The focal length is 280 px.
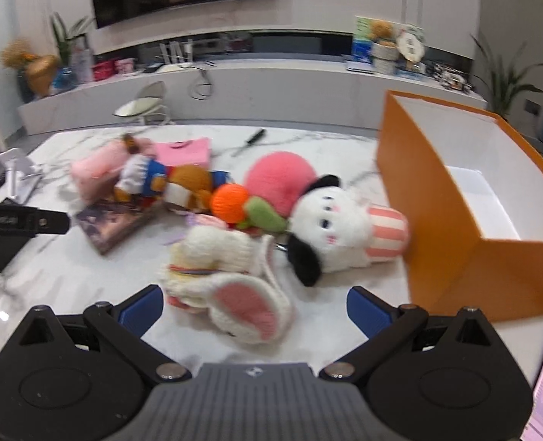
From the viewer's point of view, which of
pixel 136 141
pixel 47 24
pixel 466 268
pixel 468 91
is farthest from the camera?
pixel 47 24

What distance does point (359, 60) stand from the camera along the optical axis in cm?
141.3

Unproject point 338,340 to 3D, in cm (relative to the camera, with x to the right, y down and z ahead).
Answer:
(5.8, 10.2, 22.6)

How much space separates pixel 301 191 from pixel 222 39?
5.319 feet

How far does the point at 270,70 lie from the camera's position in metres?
1.328

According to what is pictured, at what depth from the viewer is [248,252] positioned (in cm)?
22.5

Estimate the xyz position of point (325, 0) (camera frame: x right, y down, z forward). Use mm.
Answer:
(316, -1208, 1213)

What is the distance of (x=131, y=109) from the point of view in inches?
49.89

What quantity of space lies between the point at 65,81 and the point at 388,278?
7.616 ft

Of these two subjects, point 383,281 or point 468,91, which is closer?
point 383,281

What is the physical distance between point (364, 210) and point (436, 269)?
0.083 m

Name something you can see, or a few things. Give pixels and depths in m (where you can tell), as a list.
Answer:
- orange box (463, 207): 0.169 m
- white dog plush (330, 222): 0.241 m
- knitted bunny (230, 268)

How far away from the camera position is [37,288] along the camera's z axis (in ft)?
0.837

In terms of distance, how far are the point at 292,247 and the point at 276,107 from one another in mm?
1366

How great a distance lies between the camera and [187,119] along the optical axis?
5.213ft

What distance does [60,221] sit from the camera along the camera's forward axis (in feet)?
0.614

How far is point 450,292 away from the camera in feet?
0.600

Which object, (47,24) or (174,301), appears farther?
(47,24)
